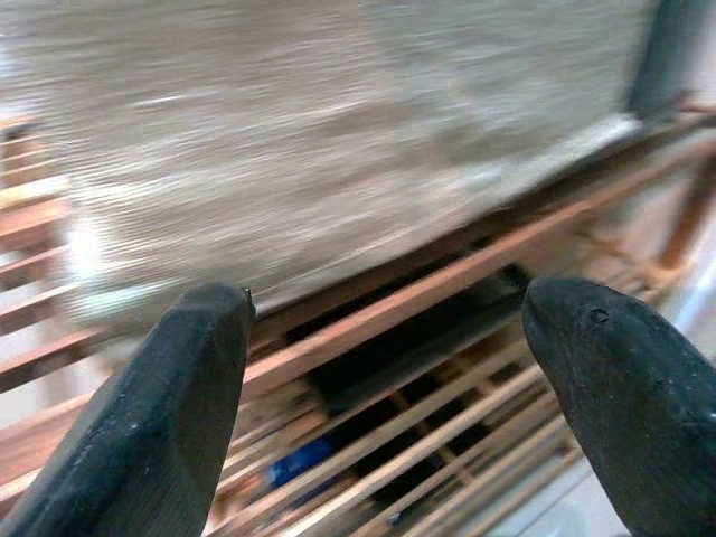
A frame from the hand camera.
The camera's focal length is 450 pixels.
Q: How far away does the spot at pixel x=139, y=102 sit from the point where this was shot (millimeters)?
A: Around 138 millimeters.
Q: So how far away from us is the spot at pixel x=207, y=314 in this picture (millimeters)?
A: The depth is 75 millimeters.
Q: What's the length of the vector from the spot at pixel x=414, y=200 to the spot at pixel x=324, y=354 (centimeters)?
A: Straight line: 9.0 centimeters.
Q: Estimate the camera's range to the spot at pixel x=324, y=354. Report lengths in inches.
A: Around 9.1 inches.
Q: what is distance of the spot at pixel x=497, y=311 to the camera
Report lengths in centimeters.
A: Roughly 40.7 centimeters.
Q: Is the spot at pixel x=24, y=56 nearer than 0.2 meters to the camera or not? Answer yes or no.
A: yes
